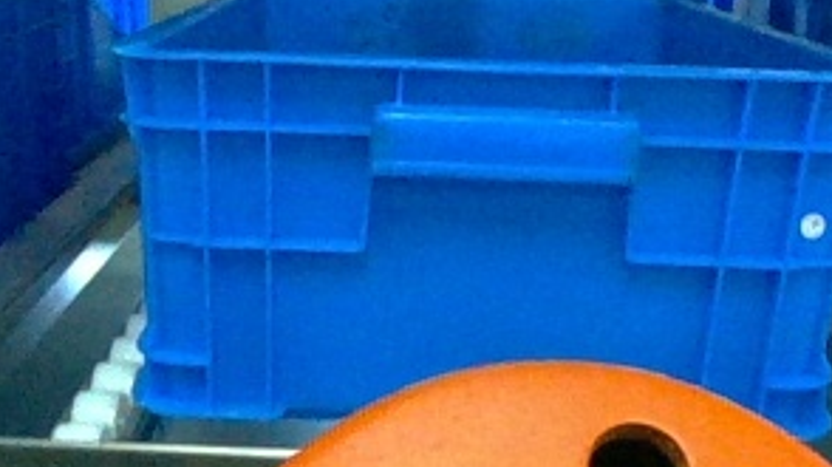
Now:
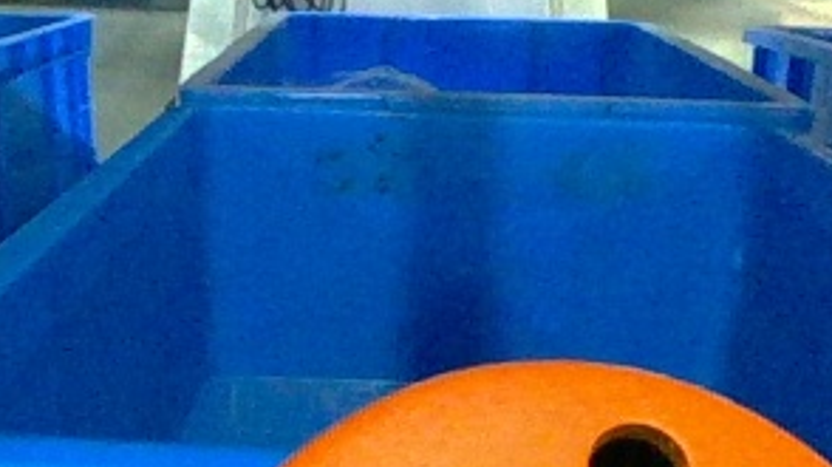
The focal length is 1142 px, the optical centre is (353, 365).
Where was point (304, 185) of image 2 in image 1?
[335, 44]
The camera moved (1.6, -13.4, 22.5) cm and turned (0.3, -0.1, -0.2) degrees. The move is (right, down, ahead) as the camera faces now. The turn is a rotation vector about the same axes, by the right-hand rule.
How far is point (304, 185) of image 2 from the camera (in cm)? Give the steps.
Match in image 1: (335, 44)
Lens distortion: small
With the camera's turn undone = (335, 44) rotated by (-0.3, 0.1, 0.2) degrees = (338, 50)
Parallax in y = 50 - 185 = -135 px
Pixels from centre = 50 - 365 = -315 px
Depth = (focal length * move down - pixels from centre * move ahead) / parallax = (1142 * (-13.4) - (-315) * 22.5) / (-135) = (-15302.8 - (-7087.5)) / (-135) = -8215.3 / (-135) = 60.9 cm
